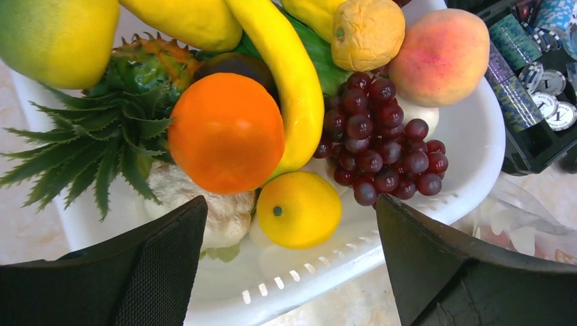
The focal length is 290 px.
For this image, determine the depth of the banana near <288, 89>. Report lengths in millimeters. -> 221
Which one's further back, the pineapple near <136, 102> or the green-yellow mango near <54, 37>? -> pineapple
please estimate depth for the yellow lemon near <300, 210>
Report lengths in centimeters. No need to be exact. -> 21
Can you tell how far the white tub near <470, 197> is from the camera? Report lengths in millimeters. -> 232
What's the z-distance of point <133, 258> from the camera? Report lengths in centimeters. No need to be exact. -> 8
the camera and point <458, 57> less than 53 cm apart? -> yep
